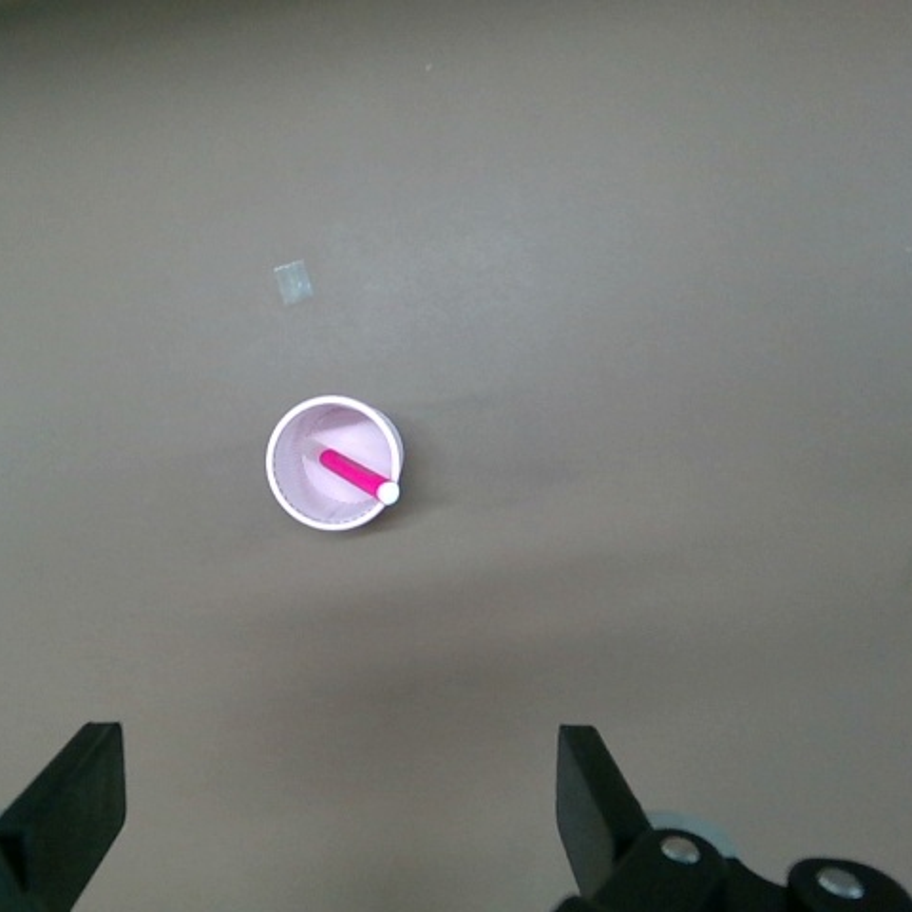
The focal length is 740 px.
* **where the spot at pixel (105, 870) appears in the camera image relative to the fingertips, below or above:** Below.
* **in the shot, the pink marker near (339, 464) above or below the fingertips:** Above.
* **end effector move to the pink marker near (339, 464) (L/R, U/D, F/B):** 26 millimeters to the left, 30 millimeters up and 366 millimeters forward.
